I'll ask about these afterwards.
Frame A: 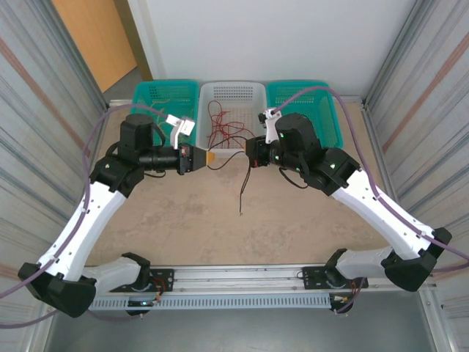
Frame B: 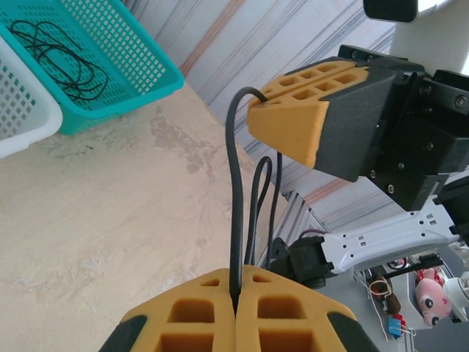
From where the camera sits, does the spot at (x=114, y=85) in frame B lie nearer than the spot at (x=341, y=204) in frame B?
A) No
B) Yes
B)
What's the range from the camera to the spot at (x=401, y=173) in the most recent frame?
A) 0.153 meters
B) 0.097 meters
A)
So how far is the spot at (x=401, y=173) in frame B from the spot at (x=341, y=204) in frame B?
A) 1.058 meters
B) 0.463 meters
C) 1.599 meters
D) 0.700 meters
D)
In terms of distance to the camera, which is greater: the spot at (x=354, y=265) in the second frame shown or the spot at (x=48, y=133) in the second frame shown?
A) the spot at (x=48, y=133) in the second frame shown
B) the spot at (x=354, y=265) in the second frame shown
B)
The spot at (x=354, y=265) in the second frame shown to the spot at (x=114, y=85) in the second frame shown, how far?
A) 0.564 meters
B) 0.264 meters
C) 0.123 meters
A)
